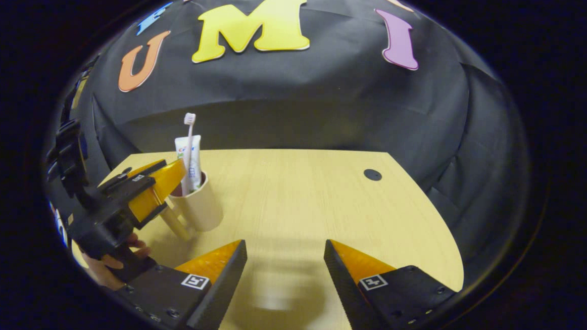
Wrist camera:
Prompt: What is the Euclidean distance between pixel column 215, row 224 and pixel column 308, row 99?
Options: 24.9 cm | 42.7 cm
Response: 42.7 cm

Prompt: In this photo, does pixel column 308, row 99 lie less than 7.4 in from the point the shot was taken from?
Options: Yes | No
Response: No

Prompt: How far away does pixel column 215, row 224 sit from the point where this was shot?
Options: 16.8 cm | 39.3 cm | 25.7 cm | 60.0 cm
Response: 25.7 cm

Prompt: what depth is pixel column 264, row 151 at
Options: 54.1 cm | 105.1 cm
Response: 54.1 cm

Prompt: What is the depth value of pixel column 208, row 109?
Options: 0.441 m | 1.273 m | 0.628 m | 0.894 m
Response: 0.441 m

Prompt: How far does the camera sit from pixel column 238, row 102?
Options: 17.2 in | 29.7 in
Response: 17.2 in

